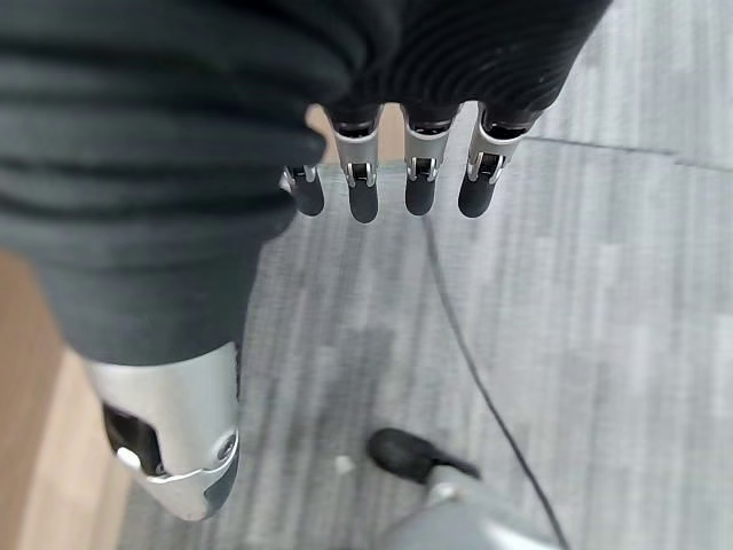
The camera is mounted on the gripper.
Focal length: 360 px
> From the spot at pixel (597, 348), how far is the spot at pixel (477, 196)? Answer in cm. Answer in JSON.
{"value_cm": 48.9}
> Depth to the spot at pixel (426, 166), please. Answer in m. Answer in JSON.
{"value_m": 0.173}
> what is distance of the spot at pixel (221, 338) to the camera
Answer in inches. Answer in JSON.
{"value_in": 2.9}
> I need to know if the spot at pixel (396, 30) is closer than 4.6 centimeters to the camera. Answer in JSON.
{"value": false}
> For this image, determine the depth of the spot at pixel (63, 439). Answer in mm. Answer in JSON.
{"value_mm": 473}
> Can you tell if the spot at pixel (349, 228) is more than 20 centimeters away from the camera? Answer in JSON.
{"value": true}
